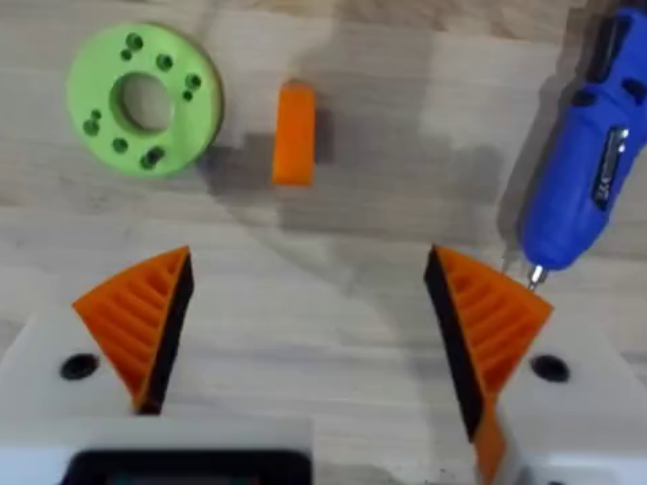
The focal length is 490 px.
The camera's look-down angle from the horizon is 67°.
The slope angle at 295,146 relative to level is 45°.
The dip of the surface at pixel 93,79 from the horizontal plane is 4°.
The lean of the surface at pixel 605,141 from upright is 72°.
